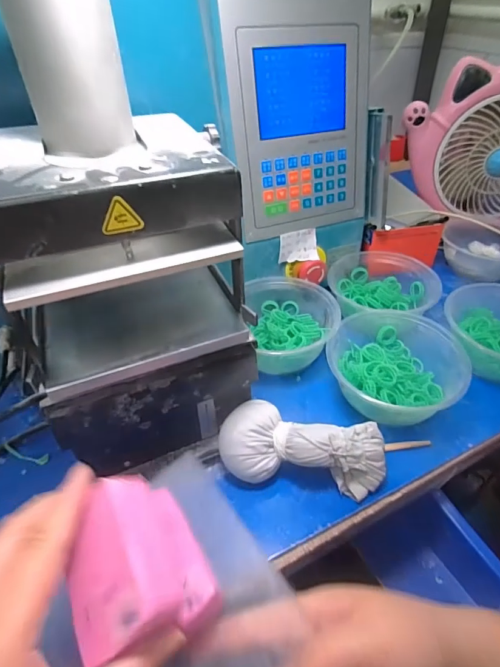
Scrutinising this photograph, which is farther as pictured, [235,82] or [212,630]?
[235,82]

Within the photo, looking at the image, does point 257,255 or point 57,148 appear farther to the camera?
point 257,255

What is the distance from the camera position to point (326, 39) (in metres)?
0.389

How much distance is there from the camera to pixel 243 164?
1.367ft

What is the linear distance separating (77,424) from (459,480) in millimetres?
987

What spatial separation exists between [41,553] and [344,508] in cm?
23.5

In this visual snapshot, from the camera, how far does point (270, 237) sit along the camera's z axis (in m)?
0.466

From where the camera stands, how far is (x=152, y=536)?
212 millimetres

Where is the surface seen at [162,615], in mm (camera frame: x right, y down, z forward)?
(-37, 123, 189)

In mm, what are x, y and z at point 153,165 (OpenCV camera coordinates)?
(-53, -95, 228)

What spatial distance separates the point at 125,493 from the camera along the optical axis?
22.0 centimetres

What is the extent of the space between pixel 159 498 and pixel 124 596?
2.04 inches

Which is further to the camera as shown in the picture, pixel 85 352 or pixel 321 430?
pixel 321 430

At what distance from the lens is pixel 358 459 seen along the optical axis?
1.089ft

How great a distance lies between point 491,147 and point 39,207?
2.034 ft

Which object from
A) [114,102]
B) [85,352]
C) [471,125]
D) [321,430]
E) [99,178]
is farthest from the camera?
[471,125]

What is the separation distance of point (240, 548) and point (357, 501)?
0.435 ft

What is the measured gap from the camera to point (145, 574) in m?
0.194

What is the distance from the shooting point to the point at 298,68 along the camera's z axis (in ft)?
1.288

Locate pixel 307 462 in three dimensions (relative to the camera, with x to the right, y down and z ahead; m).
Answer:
(0.049, 0.105, 0.336)

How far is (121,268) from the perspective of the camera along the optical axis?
0.806 feet

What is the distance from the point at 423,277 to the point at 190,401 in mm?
344

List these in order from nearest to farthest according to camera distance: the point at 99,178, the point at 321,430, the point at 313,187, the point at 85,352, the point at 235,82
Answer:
the point at 99,178
the point at 85,352
the point at 321,430
the point at 235,82
the point at 313,187
